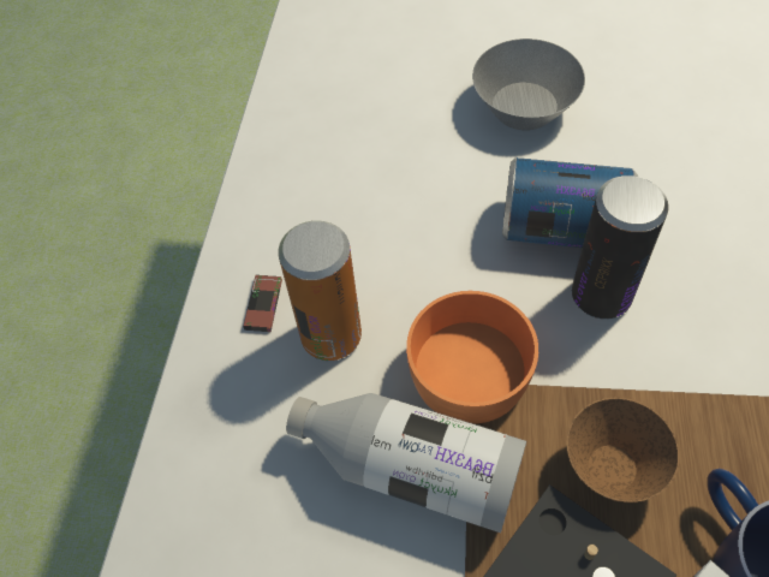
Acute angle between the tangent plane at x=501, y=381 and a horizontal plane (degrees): 0
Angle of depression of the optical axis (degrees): 57
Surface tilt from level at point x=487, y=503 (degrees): 49
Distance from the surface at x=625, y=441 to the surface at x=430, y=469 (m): 0.167
